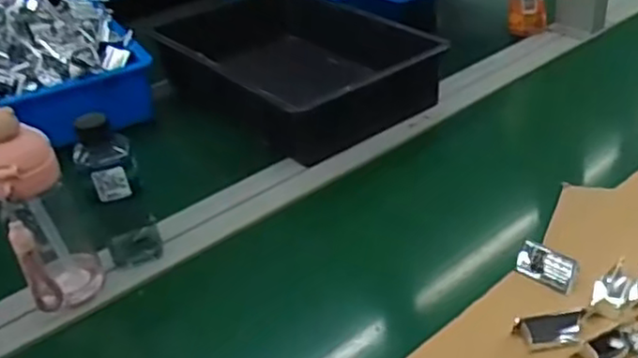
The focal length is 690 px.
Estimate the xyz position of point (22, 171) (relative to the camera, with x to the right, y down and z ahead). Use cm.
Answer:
(-26.2, -0.5, 65.7)

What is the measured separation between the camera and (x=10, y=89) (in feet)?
3.49

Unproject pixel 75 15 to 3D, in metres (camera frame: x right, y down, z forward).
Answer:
(-0.381, -0.257, 1.173)

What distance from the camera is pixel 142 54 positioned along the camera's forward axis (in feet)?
3.68

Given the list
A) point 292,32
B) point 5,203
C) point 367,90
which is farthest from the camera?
point 292,32

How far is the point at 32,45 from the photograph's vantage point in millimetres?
1097

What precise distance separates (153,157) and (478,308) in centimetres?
64.6

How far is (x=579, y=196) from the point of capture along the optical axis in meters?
0.76

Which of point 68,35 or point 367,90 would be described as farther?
point 68,35

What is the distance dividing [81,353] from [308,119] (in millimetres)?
382

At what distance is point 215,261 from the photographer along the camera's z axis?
2.779ft

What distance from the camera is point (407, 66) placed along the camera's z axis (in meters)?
0.98

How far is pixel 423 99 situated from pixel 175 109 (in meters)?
0.43

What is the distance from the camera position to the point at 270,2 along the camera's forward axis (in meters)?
1.30

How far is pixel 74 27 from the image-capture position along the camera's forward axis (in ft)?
3.76

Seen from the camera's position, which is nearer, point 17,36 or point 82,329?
point 82,329

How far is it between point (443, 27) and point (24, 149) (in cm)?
118.4

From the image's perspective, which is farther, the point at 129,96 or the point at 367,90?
the point at 129,96

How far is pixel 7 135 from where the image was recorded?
0.66 m

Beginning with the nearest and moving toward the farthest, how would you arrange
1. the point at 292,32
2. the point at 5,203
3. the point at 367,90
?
the point at 5,203 → the point at 367,90 → the point at 292,32

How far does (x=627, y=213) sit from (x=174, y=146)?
0.70 meters

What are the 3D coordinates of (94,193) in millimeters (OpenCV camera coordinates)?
(-230, 17, 749)

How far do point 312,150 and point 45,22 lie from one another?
0.49 metres
